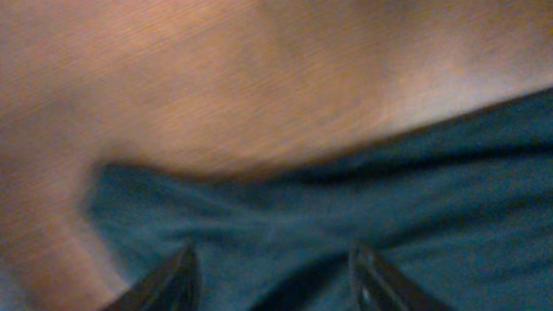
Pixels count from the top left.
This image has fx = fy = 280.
L/R offset from the fingertips to the dark fabric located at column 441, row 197 (cm): right: 12
fingertips to the dark fabric along approach axis (cm): 9
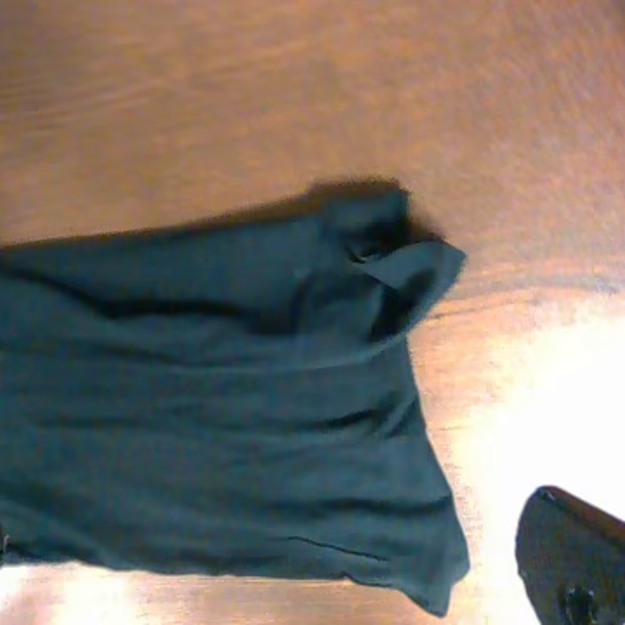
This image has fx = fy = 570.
L/R offset from the fingertips to the black fabric located at column 153, row 381 (cm): left: 7
fingertips to the black fabric located at column 153, row 381 along approach axis (cm): 26
